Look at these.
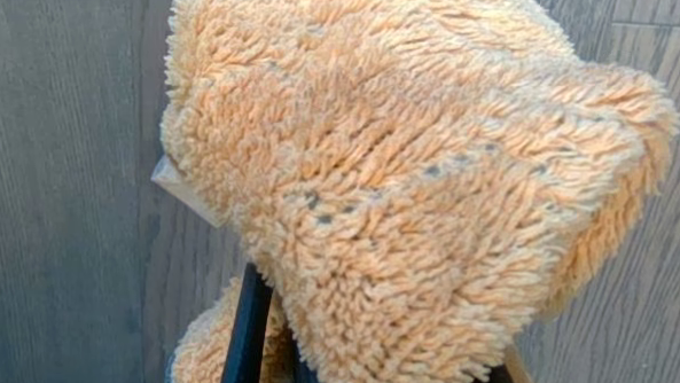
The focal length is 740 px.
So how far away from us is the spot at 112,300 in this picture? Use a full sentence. From the lens, the spot at 112,300 is about 45.5 cm away.
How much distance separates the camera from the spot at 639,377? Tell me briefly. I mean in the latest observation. The spot at 639,377 sits 48.7 cm from the camera.
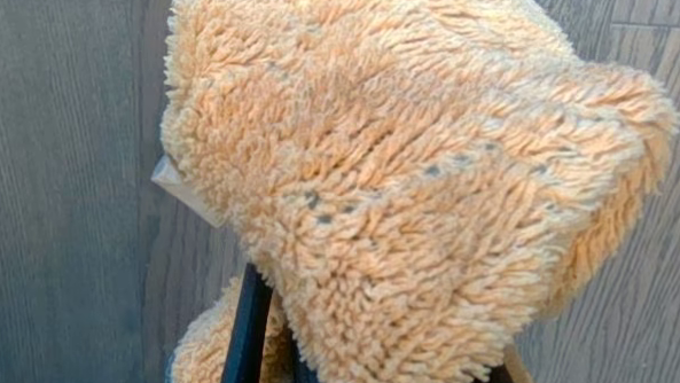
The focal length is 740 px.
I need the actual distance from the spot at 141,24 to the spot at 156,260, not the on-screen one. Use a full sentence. A straight line from the spot at 141,24 to the spot at 156,260 would be 14.1 cm long.
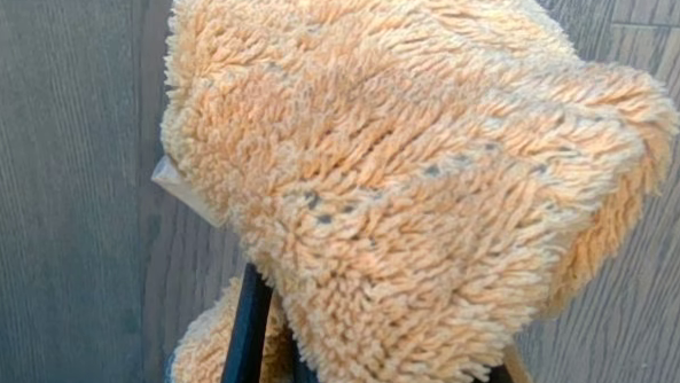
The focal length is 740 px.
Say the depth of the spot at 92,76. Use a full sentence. Looking through the camera, the spot at 92,76 is about 40.5 cm away.
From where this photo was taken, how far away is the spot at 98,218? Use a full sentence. In this image, the depth of the spot at 98,218 is roughly 43.5 cm.
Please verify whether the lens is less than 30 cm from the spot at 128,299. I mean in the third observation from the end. No.
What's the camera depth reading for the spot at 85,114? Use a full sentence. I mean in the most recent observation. In camera coordinates, the spot at 85,114 has a depth of 41.3 cm.
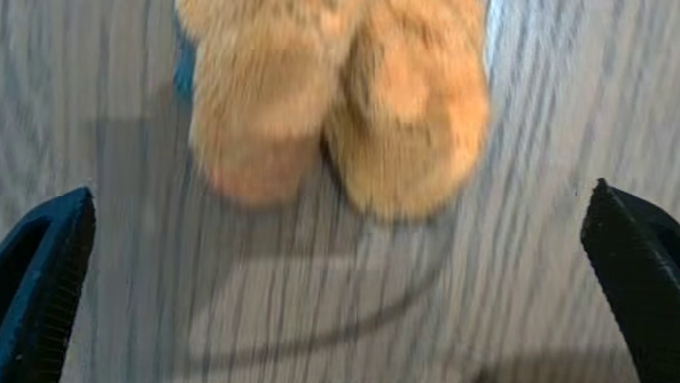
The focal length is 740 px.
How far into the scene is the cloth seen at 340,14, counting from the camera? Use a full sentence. From the viewpoint of this photo, the cloth seen at 340,14 is 16.1 cm away.
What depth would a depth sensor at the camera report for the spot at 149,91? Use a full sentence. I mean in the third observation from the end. The distance from the camera to the spot at 149,91 is 40.9 cm.
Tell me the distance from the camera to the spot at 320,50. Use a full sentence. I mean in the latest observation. Judging by eye, the spot at 320,50 is 16.4 cm from the camera.
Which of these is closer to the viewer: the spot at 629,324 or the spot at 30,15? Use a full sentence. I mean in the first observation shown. Looking at the spot at 629,324 and the spot at 30,15, the camera sits closer to the spot at 30,15.
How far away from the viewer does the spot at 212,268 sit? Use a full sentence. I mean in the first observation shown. The camera sees the spot at 212,268 at a depth of 44.8 cm.
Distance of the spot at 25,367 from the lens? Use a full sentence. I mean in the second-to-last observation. The spot at 25,367 lies at roughly 47.2 cm from the camera.
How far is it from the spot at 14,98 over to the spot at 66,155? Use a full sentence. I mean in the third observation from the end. The straight-line distance between the spot at 14,98 and the spot at 66,155 is 4.2 cm.
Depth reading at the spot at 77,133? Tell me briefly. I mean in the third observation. The spot at 77,133 is at a depth of 41.6 cm.
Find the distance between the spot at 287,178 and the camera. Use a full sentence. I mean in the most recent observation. The estimated depth of the spot at 287,178 from the camera is 18.7 cm.
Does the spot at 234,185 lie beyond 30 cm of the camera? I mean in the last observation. No.
